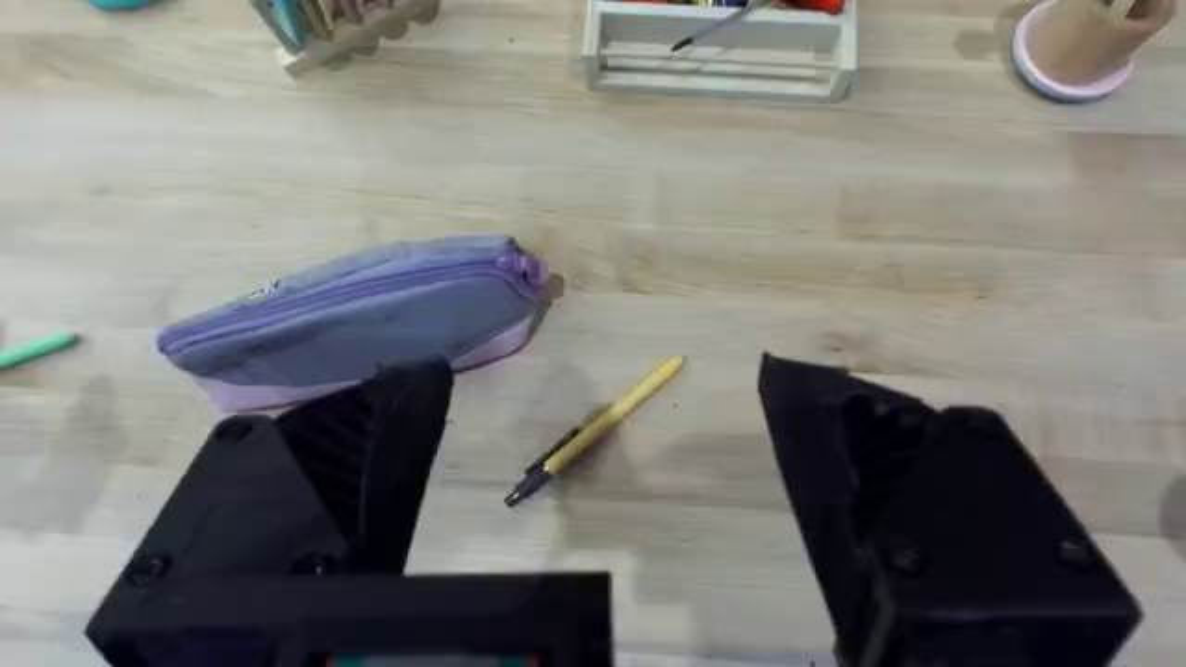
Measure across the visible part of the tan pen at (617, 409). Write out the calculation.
True size: about 14.6 cm
Endpoints: (506, 501), (682, 356)
Size in the image = sqrt((682 - 506)^2 + (501 - 356)^2) = 228 px
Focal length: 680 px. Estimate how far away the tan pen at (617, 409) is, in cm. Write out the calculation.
Distance from the camera = focal length * true size / size in the image = 680 * 14.6 / 228 = 43.5 cm
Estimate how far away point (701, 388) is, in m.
0.446
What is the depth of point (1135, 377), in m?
0.437
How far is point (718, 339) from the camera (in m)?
0.453
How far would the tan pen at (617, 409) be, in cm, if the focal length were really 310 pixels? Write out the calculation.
Distance from the camera = focal length * true size / size in the image = 310 * 14.6 / 228 = 19.9 cm
